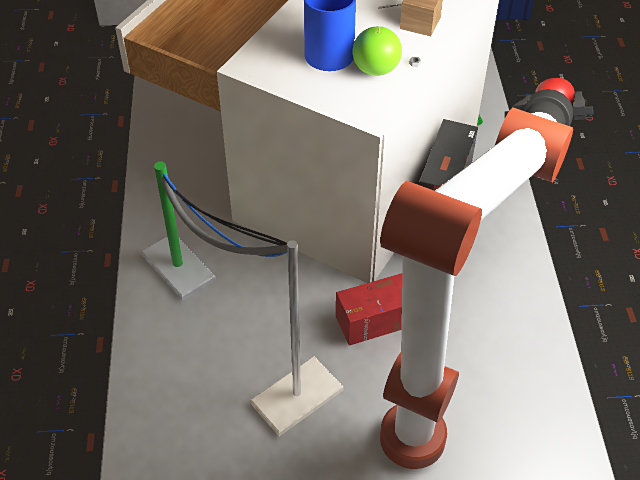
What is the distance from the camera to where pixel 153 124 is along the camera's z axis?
6.270ft

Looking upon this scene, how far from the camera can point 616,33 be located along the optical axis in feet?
10.394

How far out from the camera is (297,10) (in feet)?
5.168

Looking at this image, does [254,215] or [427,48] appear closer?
[427,48]

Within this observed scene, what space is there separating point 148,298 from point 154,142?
0.382 m

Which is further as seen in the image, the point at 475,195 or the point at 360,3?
the point at 360,3

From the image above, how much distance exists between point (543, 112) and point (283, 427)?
1.994 feet

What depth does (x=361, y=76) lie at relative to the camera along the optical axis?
4.822 feet

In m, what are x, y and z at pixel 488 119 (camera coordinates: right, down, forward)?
(0.340, -0.243, 1.922)

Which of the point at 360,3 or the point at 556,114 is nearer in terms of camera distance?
the point at 556,114

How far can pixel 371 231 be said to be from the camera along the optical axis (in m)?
1.549

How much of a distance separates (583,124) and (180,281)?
167.8 cm

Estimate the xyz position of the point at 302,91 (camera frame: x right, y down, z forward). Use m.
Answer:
(-0.027, -0.226, 1.447)

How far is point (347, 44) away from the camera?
1451mm

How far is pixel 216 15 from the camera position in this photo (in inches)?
68.64

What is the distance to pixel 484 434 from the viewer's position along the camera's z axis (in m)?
1.471

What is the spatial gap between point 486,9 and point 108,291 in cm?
132.2
